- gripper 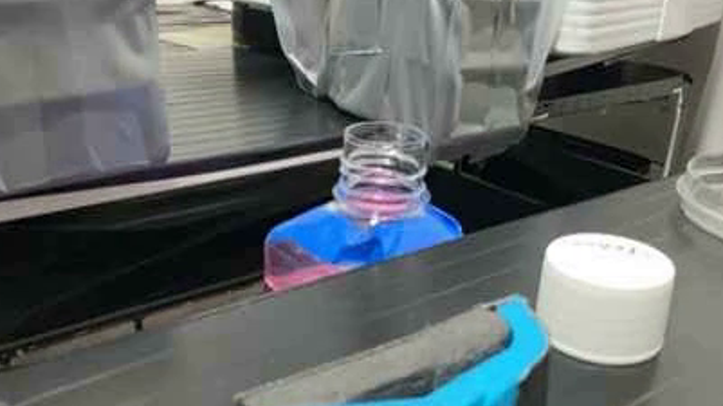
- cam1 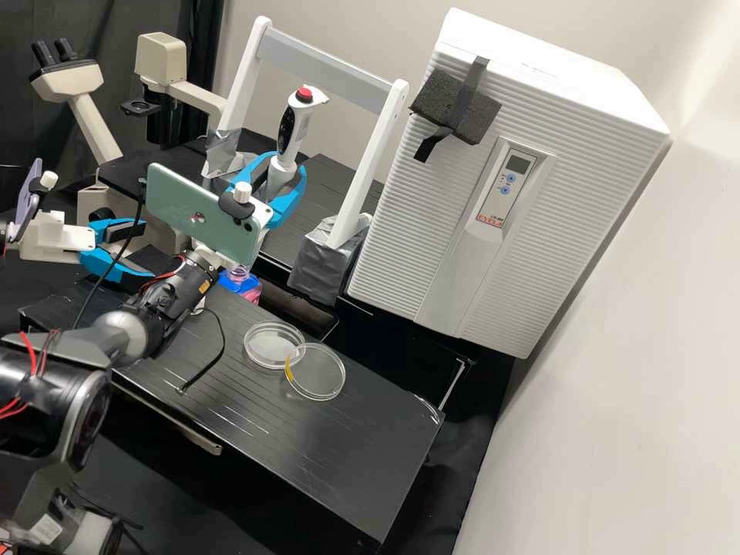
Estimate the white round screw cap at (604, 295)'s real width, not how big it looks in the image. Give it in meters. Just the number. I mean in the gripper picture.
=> 0.039
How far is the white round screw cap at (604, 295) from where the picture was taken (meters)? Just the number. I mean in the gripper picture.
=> 0.224
